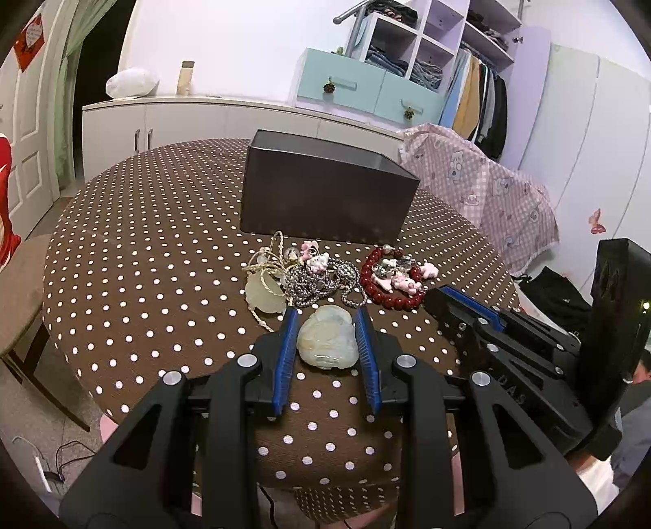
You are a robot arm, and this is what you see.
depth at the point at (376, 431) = 9 centimeters
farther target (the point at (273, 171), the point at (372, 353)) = the point at (273, 171)
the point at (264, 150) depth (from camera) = 16 centimeters
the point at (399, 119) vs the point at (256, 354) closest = the point at (256, 354)
